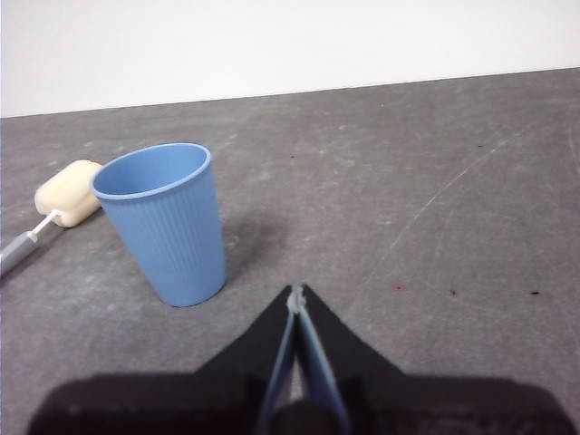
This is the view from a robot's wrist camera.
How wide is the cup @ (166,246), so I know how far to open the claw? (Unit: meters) 0.066 m.
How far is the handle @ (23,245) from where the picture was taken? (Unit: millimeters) 394 mm.
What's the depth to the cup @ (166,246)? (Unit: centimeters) 27.3 cm.
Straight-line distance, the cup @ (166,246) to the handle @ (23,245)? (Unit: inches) 8.4 in.
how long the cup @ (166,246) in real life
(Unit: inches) 4.7 in.
